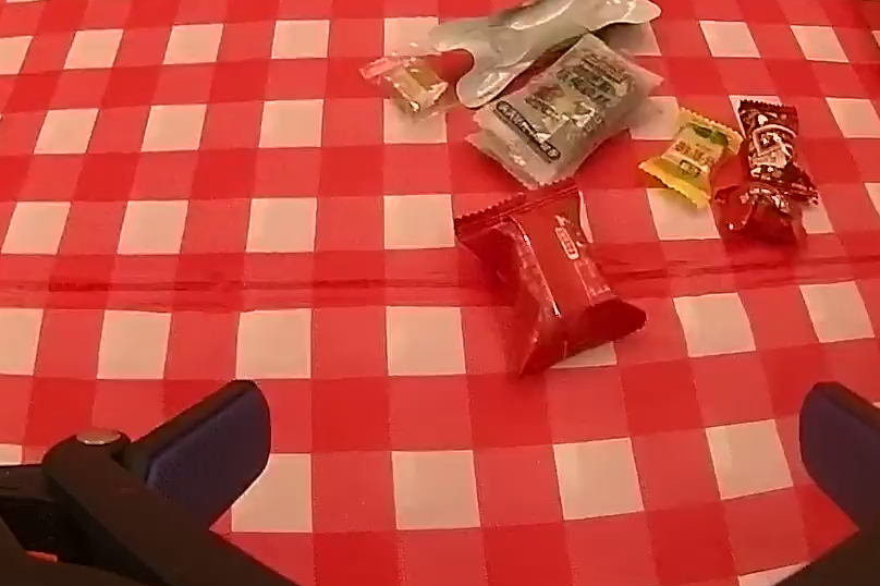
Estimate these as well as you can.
Suppose a toss meant for the dark red candy @ x=768, y=170 hit the grey-green pouch @ x=564, y=108 instead. Did it go wide to the left or right of the target, as seen by the camera?
left
Drawing a vertical divider line midway between the red packet @ x=553, y=279 and the dark red candy @ x=768, y=170, which side of it is the dark red candy @ x=768, y=170 on, left or right?
right
If pixel rows were numbered from the bottom of the photo upward, which of the red packet @ x=553, y=279 or the grey-green pouch @ x=564, y=108 would sit on a higher-numbered row?
the grey-green pouch
Starting at the silver pouch @ x=548, y=26 in the picture, which direction, right or left, leads horizontally to the yellow candy @ x=684, y=157?
right
If the silver pouch @ x=548, y=26 drifted to the left in the image, would it gain clearance from the yellow candy @ x=684, y=157?
yes
